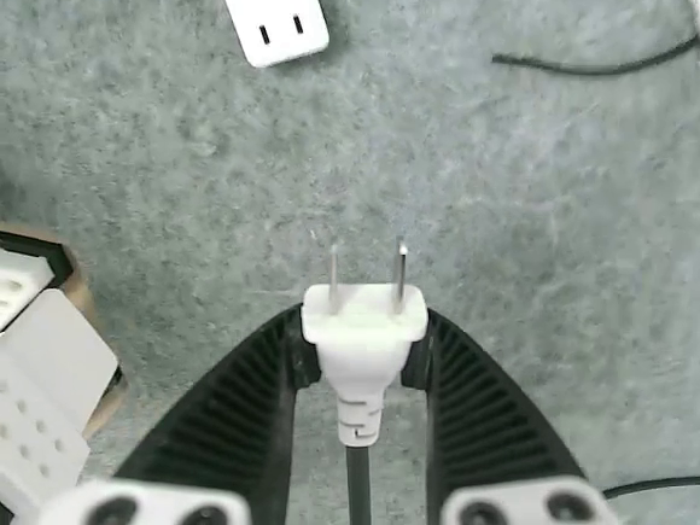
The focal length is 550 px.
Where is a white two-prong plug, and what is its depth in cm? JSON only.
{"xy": [363, 326], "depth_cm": 11.7}
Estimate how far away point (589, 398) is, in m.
0.319
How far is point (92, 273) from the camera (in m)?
0.237
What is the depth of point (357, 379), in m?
0.122
